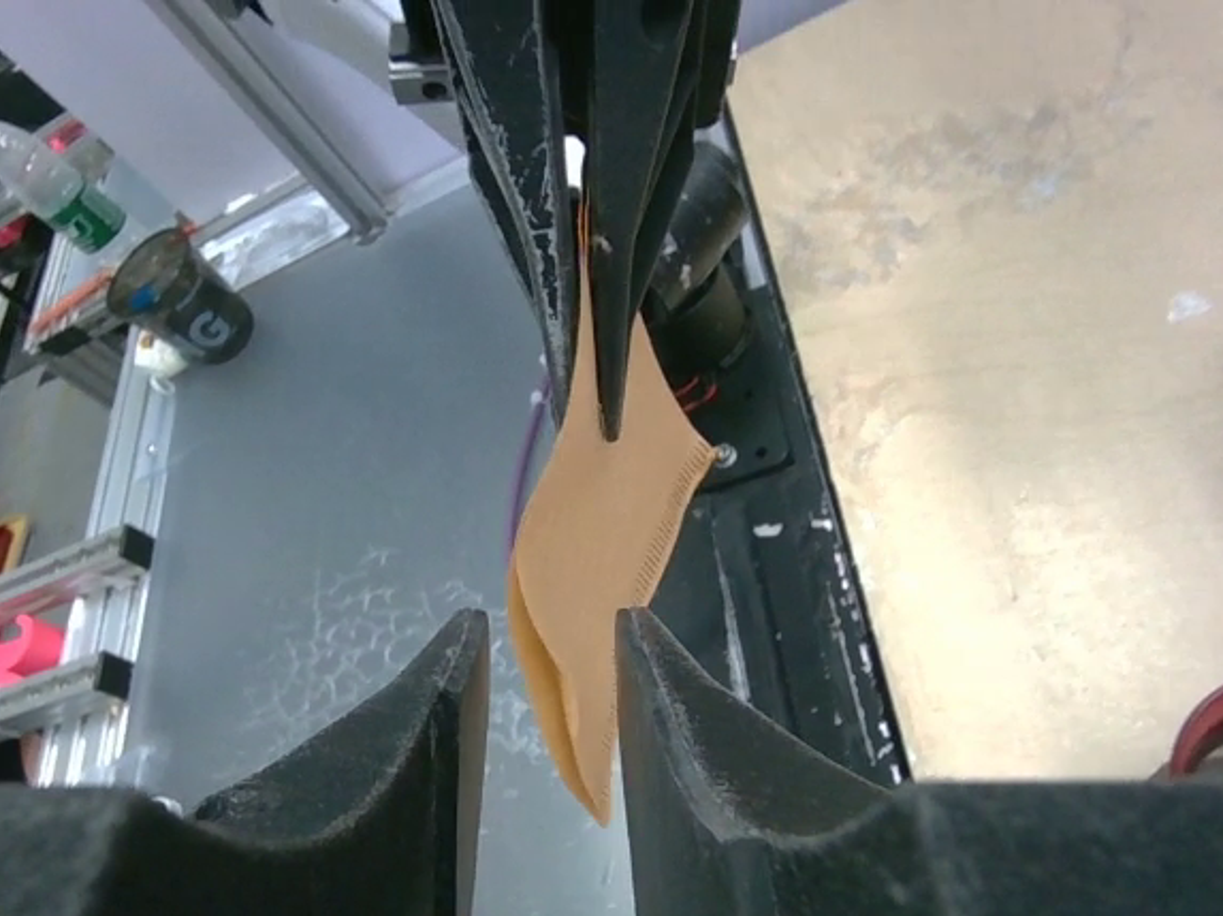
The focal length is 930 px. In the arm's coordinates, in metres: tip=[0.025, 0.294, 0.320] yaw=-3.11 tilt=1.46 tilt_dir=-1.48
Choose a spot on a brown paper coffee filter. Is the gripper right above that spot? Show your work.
Brown paper coffee filter: pixel (613, 490)
Spot straight below the gripper: (901, 904)
Gap right in the image: about -0.004 m
Gap up in the image: about 0.048 m
Image right, in the arm's axes = (cos(yaw), sin(yaw)) = (cos(-3.11), sin(-3.11)) = (-1.000, -0.032)
Image up, in the arm's axes = (-sin(yaw), cos(yaw)) = (0.032, -1.000)
Move = gap right * image right + gap up * image up = -0.004 * (-1.000, -0.032) + 0.048 * (0.032, -1.000) = (0.006, -0.048) m
New position = tip + move = (0.025, 0.294) + (0.006, -0.048) = (0.031, 0.246) m
Distance to move = sqrt(0.006^2 + (-0.048)^2) = 0.048 m
Lined up (within 0.02 m)? 0.048 >= 0.02, so no
